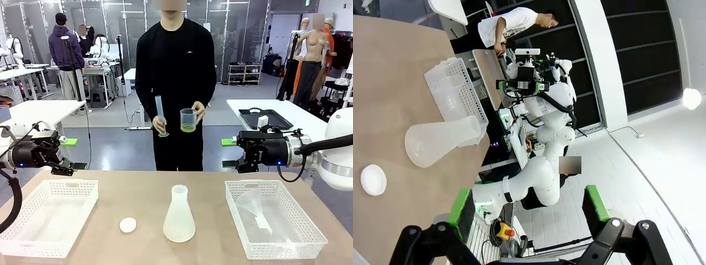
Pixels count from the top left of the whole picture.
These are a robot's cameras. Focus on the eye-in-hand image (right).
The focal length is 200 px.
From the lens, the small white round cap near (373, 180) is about 26 centimetres away.
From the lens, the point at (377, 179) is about 27 centimetres away.
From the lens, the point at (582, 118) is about 498 centimetres away.
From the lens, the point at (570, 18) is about 396 centimetres away.
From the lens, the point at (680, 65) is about 386 centimetres away.
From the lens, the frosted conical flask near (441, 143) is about 40 centimetres away.
